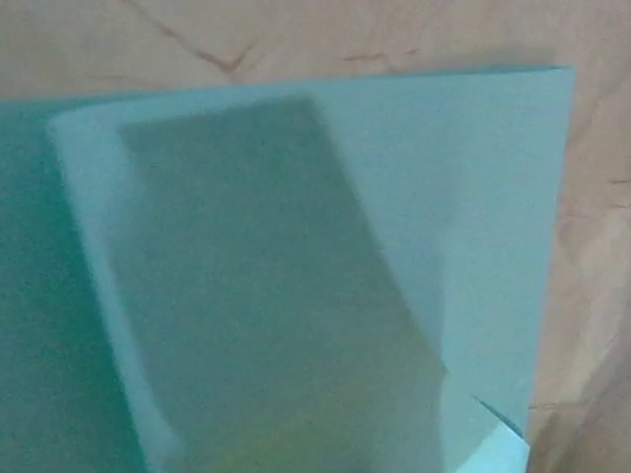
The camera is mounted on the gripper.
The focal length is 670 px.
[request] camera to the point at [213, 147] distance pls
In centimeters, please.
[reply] 6.4
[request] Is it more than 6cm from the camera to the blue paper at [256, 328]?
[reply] Yep.
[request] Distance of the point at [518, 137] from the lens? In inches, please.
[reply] 3.6
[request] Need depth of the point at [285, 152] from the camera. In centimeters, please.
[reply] 6.9
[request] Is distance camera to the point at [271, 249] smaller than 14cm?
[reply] Yep.
